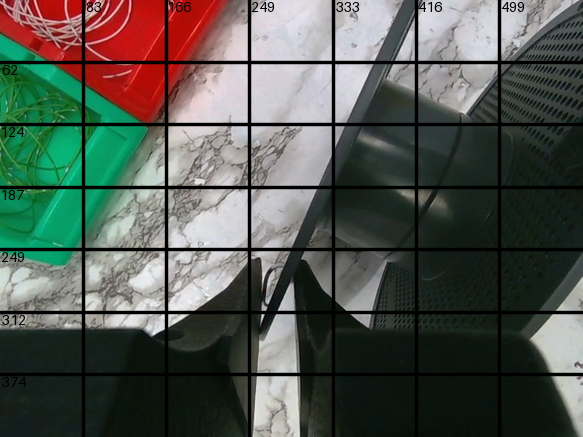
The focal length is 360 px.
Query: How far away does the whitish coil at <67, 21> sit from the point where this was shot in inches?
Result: 10.9
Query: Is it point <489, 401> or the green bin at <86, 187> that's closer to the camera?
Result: point <489, 401>
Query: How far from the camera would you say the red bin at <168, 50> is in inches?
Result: 10.0
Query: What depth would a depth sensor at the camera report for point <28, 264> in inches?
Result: 11.3
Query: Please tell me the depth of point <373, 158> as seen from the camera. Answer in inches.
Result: 5.6
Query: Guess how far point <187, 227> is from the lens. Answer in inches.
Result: 11.3
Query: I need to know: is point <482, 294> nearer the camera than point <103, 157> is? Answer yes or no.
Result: yes
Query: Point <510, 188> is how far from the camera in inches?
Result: 5.0
